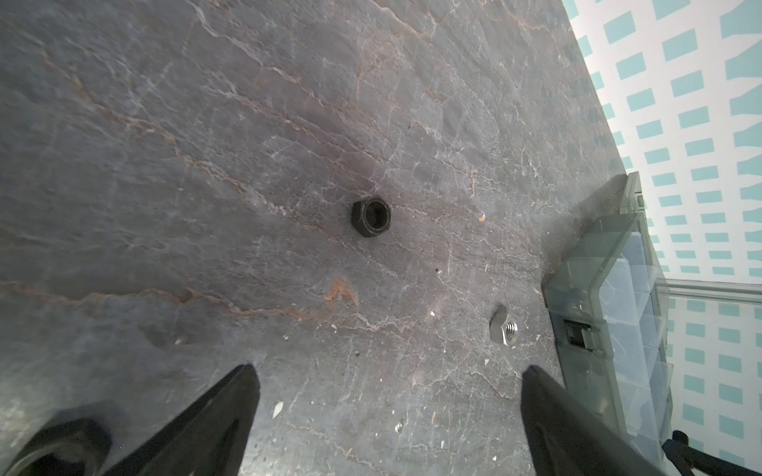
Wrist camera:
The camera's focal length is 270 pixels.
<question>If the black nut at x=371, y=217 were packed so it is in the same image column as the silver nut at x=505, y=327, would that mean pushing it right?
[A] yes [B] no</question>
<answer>A</answer>
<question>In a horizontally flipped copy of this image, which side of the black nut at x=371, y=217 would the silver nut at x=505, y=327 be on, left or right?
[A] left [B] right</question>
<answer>A</answer>
